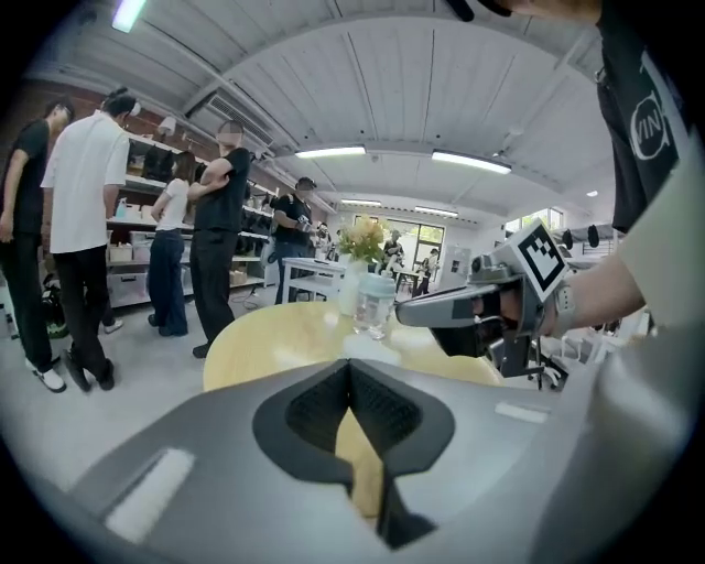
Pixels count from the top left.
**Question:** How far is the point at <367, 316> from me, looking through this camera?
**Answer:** 38 cm

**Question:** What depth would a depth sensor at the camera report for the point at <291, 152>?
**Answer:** 269 cm

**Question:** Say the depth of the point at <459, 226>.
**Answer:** 486 cm

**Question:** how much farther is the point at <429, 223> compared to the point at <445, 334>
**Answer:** 467 cm

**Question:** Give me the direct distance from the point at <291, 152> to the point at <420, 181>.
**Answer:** 293 cm

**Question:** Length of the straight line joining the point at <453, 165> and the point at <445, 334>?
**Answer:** 371 cm

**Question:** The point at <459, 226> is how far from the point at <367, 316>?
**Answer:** 615 cm

